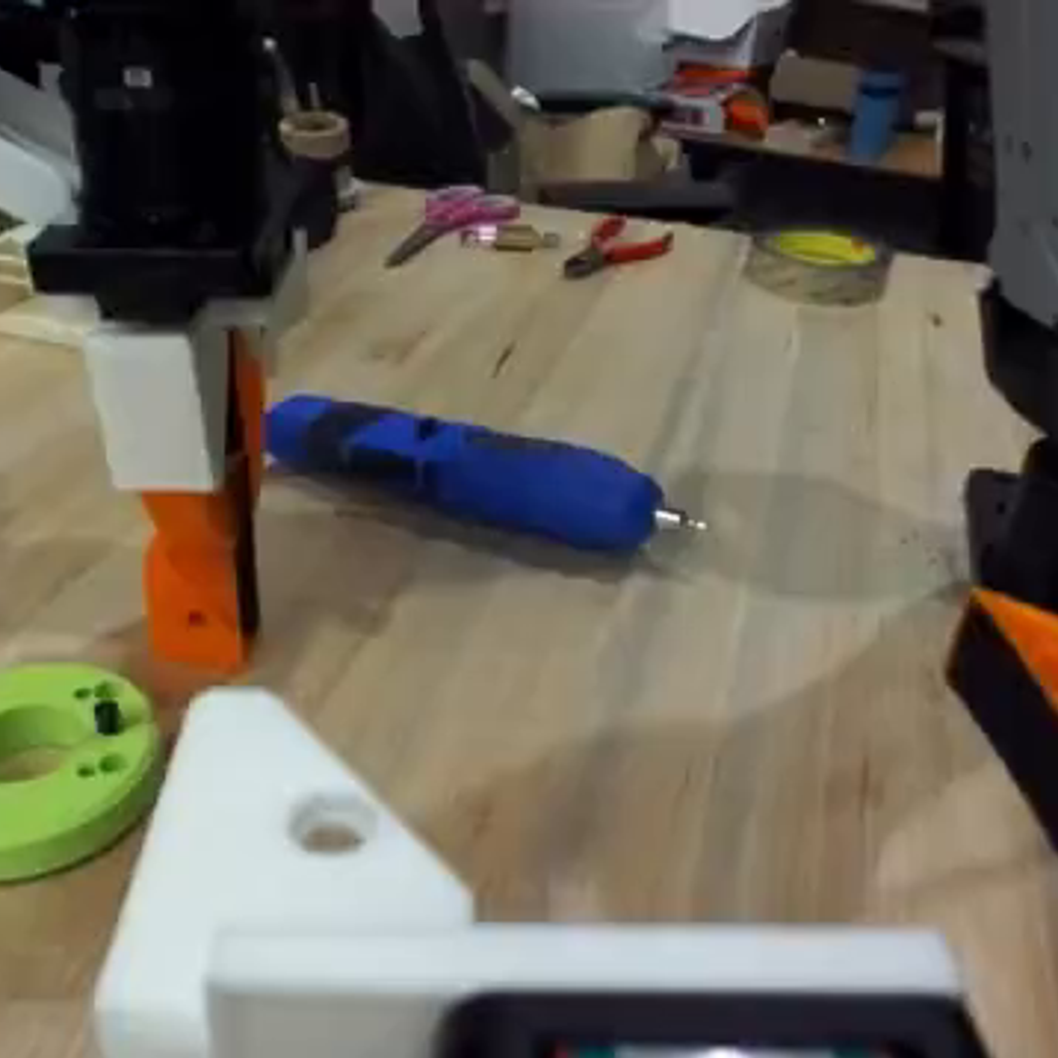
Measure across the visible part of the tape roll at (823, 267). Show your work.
Actual size ≈ 10.3 cm
Edge pixels: (746, 268), (888, 268)
Size in the image = 888 - 746 = 142 px
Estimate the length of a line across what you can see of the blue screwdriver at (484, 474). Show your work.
Actual size ≈ 4.2 cm
Edge pixels: (474, 517), (496, 432)
Size in the image = √((496 - 474)² + (517 - 432)²) = 88 px
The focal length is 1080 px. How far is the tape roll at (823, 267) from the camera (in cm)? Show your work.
Distance from the camera = focal length × actual size / size in the image = 1080 × 10.3 / 142 = 78.3 cm
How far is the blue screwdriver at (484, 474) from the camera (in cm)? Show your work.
Distance from the camera = focal length × actual size / size in the image = 1080 × 4.2 / 88 = 51.5 cm
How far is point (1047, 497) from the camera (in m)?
0.446
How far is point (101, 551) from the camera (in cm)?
49.5
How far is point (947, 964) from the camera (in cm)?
10.8
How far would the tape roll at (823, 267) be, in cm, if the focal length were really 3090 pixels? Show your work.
Distance from the camera = focal length × actual size / size in the image = 3090 × 10.3 / 142 = 224.1 cm
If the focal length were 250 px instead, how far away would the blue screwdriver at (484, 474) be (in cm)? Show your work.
Distance from the camera = focal length × actual size / size in the image = 250 × 4.2 / 88 = 11.9 cm
